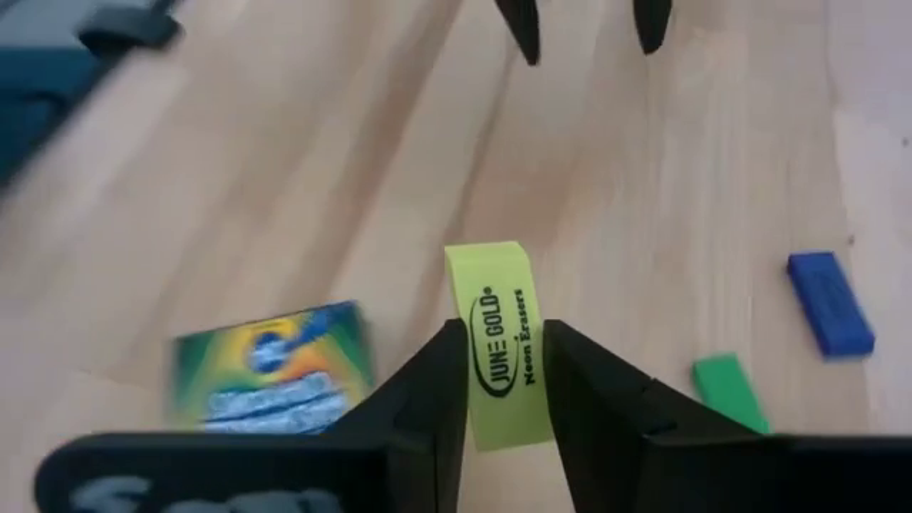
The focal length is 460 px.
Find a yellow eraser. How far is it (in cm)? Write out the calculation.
Position in the image: (489, 265)
Opposite edges: (486, 244), (517, 445)
Span in pixels = √((517 - 486)² + (445 - 244)²) = 203 px
True span ≈ 4.5 cm
Depth = focal length · true span / span in pixels = 460 · 4.5 / 203 = 10.2 cm
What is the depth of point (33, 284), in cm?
21.3
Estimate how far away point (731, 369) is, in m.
0.191
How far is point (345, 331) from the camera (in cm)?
17.7
